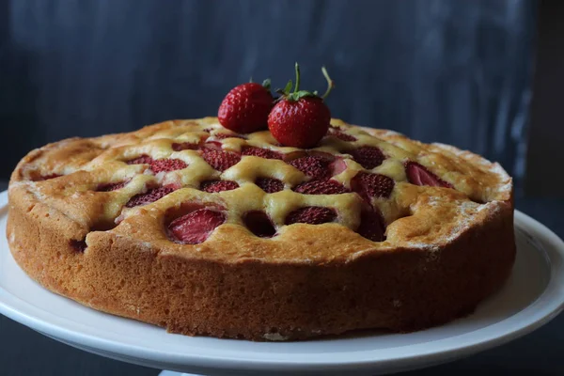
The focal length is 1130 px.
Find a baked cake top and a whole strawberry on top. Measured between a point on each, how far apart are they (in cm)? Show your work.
Baked cake top: at (265, 193), depth ≈ 49.6 cm
Whole strawberry on top: at (300, 115), depth ≈ 52.5 cm
Difference across the image ≈ 3.9 cm
Depth difference = 52.5 - 49.6 = 2.9 cm
Straight-line distance = sqrt(difference across the image^2 + depth difference^2) = sqrt(3.9^2 + 2.9^2) = 4.9 cm
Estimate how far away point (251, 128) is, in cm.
56.4
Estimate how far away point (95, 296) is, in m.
0.462
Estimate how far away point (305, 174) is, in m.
0.514
